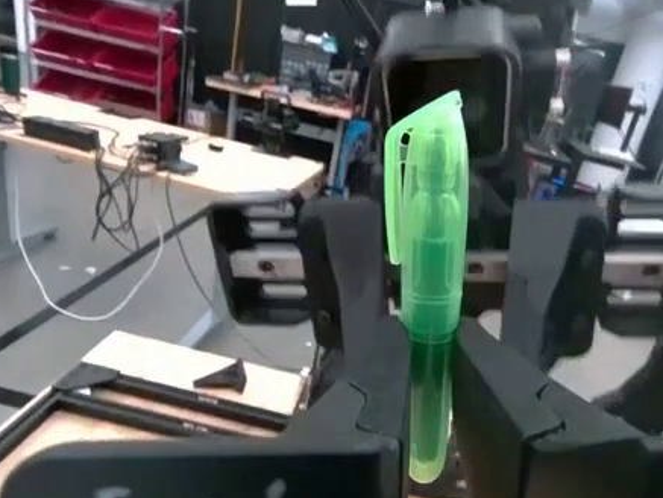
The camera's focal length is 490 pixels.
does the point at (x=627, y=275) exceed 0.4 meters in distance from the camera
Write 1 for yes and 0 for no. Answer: 0
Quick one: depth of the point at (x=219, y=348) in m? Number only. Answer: 2.32
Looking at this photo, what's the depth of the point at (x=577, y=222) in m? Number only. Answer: 0.15
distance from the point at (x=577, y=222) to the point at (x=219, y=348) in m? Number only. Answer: 2.29
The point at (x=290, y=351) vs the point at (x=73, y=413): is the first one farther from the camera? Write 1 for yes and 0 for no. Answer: 1
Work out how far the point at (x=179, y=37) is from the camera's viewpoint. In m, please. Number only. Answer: 4.92
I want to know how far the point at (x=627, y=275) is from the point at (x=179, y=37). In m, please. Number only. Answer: 5.39
